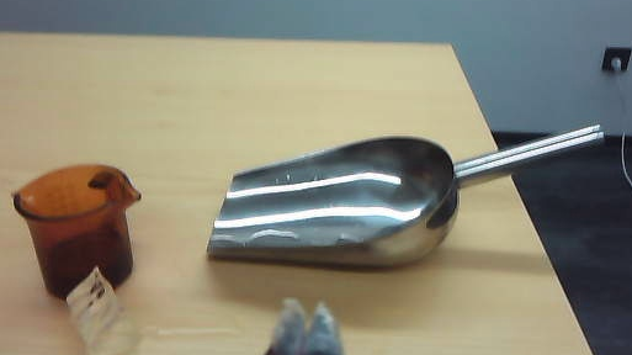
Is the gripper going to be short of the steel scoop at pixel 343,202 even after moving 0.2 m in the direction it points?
yes
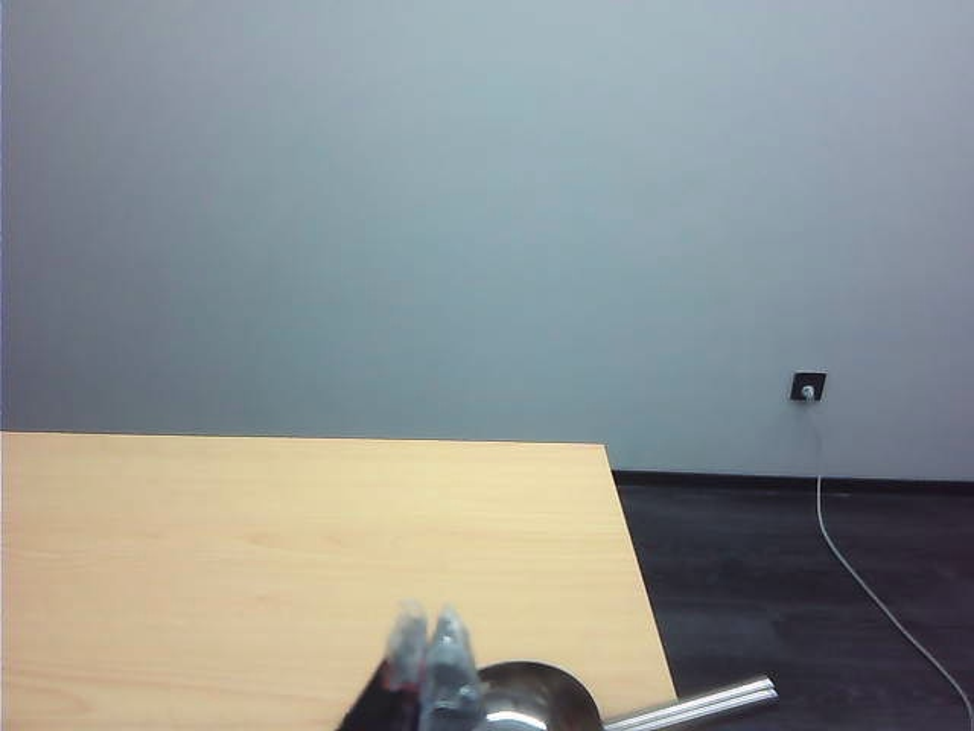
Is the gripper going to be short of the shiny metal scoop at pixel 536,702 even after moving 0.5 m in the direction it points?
no
